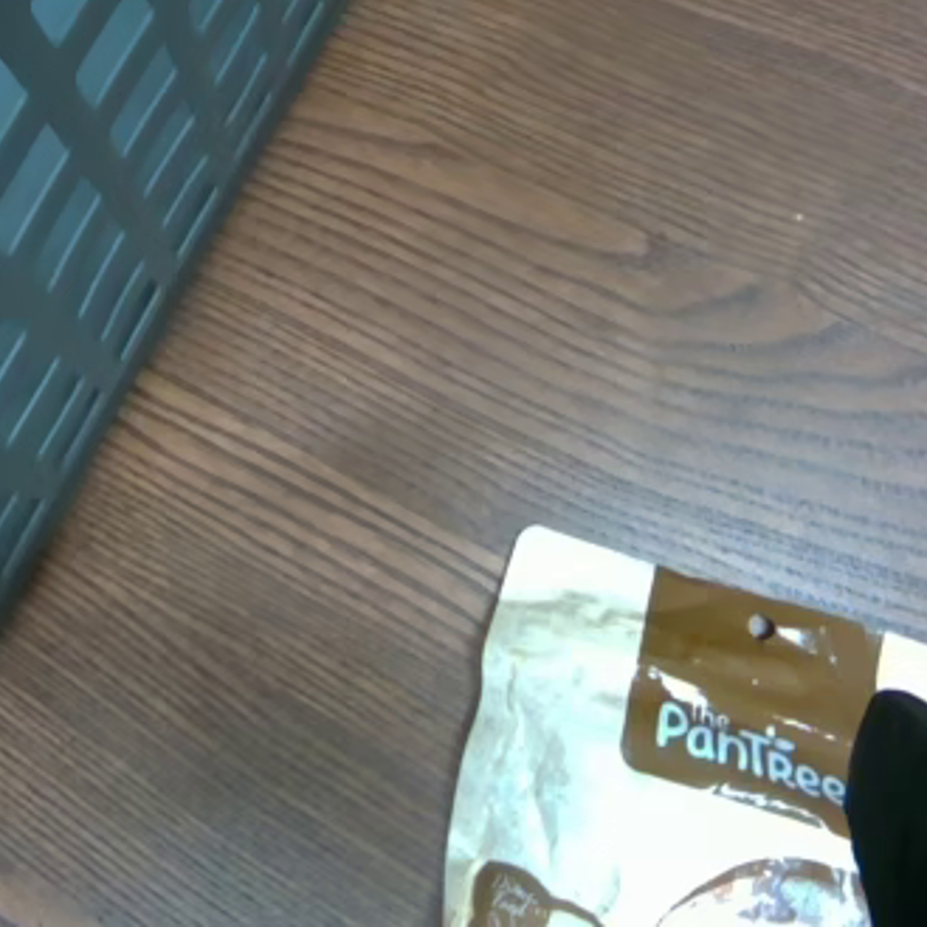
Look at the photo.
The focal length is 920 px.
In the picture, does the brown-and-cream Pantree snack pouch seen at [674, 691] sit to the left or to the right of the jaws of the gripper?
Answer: right
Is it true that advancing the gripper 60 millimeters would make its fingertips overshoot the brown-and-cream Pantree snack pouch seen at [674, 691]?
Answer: nope
